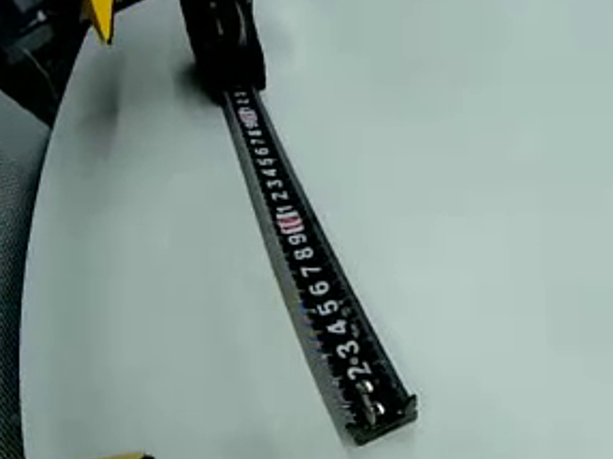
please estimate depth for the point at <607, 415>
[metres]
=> about 0.128 m
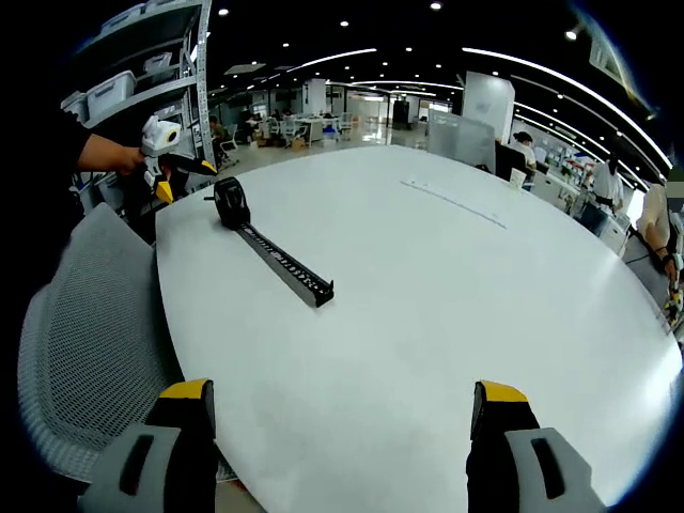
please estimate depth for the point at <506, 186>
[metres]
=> about 0.585 m
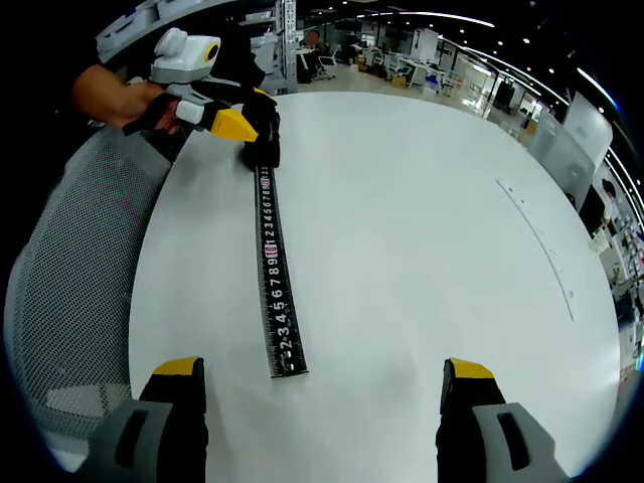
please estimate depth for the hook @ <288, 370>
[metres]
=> about 0.125 m
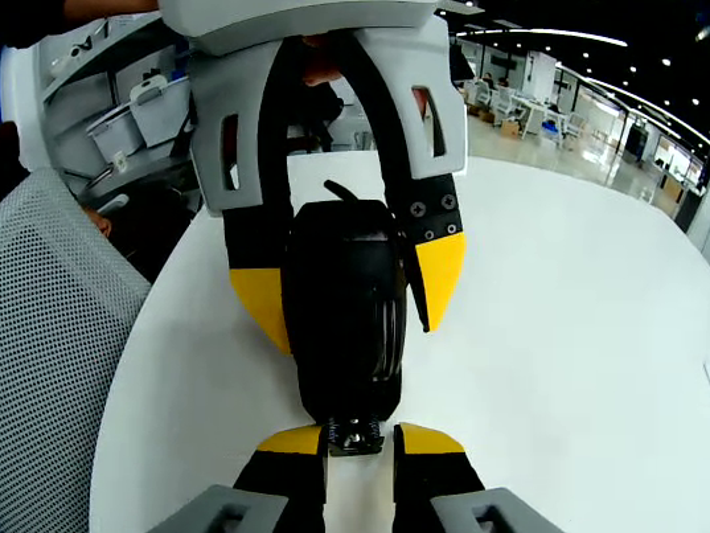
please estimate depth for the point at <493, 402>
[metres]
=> about 0.126 m
